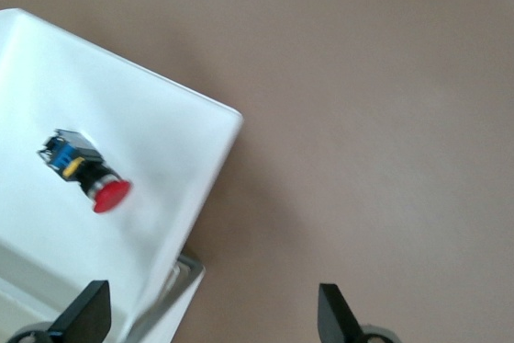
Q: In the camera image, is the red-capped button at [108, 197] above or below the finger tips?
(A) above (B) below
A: A
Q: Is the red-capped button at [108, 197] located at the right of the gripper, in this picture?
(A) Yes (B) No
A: B
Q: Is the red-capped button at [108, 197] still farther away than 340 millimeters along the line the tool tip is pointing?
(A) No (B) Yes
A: A
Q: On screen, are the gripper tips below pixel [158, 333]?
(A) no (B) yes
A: A
